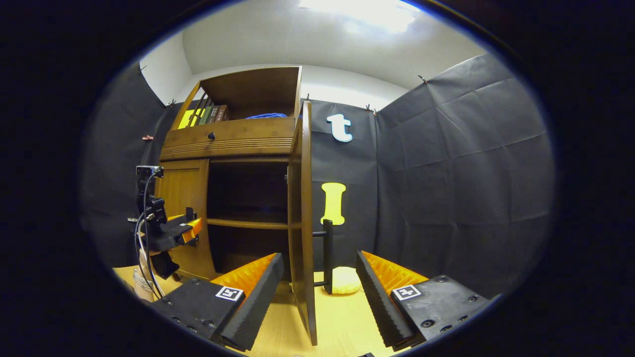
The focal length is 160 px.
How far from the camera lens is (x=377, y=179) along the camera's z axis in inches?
48.10

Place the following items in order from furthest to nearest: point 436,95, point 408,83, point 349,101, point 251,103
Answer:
point 408,83, point 349,101, point 251,103, point 436,95

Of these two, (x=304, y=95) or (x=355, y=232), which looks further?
(x=304, y=95)

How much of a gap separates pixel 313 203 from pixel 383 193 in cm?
52.8

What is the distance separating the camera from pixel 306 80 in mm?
1496

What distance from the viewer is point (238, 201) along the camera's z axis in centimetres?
84.6

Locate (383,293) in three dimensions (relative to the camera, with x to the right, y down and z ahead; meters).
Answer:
(0.039, 0.074, 0.067)

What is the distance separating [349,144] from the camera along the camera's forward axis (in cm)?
125.4

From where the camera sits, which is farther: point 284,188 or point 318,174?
point 318,174

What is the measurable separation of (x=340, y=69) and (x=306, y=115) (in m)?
2.277

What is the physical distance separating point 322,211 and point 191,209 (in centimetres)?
84.6

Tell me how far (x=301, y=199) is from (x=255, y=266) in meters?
0.087

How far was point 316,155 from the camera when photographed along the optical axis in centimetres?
117.2

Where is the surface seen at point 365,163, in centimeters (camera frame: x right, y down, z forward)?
(38.0, -16.8, 123.3)

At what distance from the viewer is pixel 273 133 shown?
494mm

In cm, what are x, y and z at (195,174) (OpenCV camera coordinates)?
(-43.9, -3.2, 44.5)

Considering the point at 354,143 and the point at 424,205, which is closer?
the point at 424,205

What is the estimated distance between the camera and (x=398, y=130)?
1.053m

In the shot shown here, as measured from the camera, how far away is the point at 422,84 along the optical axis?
0.779 meters

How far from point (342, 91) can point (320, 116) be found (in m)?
0.598

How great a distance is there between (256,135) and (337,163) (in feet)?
2.585

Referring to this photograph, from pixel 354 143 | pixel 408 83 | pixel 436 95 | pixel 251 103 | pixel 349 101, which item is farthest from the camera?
pixel 408 83

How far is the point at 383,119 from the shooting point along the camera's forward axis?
1226mm
